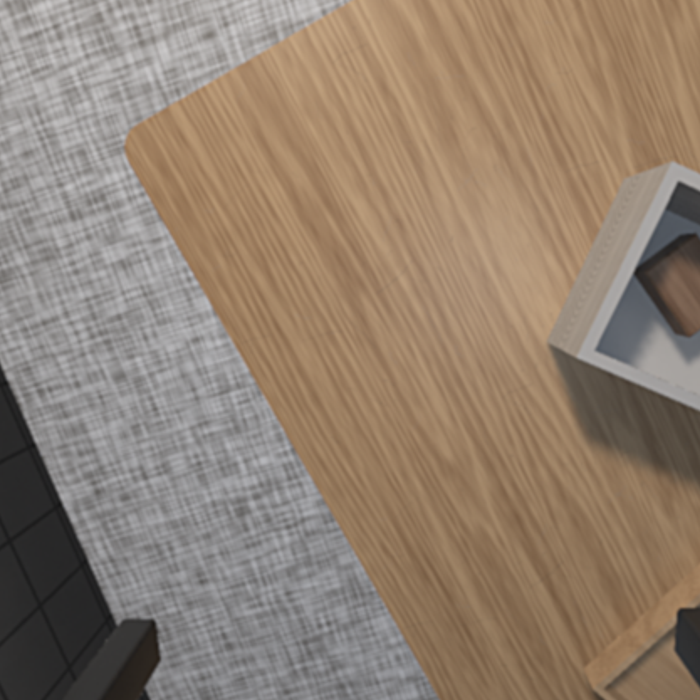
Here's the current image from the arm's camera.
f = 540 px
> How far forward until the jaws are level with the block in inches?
9.7 inches
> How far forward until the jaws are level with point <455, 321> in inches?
10.5 inches
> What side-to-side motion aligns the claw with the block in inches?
right 6.8 inches
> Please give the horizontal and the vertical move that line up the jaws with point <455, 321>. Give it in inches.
right 1.3 inches and up 1.1 inches
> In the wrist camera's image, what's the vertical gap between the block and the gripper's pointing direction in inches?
up 2.1 inches
